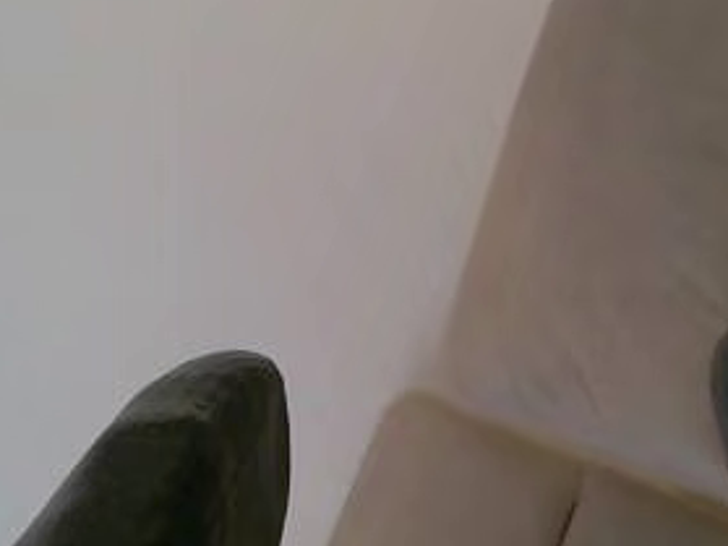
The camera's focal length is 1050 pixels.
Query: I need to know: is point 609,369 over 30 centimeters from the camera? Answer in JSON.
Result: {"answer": true}
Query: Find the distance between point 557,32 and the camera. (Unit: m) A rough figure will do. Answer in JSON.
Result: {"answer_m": 0.82}
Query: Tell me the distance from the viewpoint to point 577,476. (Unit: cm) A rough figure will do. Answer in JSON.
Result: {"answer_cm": 91}
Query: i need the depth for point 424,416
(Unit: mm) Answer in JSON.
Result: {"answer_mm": 959}
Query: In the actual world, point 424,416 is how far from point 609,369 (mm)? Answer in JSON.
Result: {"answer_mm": 288}
